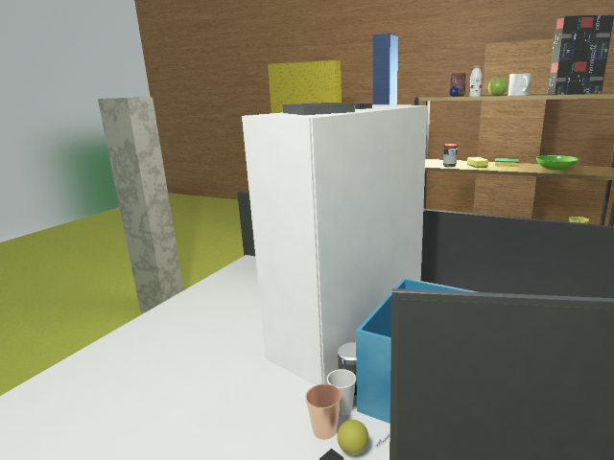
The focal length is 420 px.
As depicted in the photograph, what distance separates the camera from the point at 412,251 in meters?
1.298

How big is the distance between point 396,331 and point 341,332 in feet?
2.025

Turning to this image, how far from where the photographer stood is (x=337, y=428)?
37.08 inches

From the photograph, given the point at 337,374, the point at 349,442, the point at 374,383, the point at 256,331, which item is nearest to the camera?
the point at 349,442

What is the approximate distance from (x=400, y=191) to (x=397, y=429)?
75.7 cm

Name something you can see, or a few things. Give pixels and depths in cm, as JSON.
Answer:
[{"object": "cup", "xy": [323, 416], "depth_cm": 89.4}, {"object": "ball", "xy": [352, 437], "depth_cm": 85.3}, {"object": "box", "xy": [318, 108], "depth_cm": 96.6}]

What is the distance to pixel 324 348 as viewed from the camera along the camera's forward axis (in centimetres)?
104.8

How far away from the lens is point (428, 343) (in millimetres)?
484

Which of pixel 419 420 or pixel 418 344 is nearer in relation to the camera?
pixel 418 344

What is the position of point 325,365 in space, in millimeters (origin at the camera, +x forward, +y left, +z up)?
(1065, -49, -341)

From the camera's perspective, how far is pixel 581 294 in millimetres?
1328

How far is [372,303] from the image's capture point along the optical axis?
1.179 m

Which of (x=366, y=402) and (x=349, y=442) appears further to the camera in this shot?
(x=366, y=402)

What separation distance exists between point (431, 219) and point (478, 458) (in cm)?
106.3

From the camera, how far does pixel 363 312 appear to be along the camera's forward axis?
1.151 m

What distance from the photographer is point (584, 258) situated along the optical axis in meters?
1.292

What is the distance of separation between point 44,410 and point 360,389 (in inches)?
30.42

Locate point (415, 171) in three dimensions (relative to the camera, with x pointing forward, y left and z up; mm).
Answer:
(1224, -321, 173)
